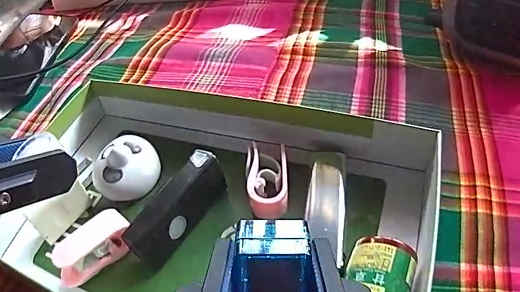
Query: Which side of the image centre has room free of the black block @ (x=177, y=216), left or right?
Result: Right
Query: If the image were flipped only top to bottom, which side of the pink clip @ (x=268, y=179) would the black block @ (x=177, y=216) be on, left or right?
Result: Left
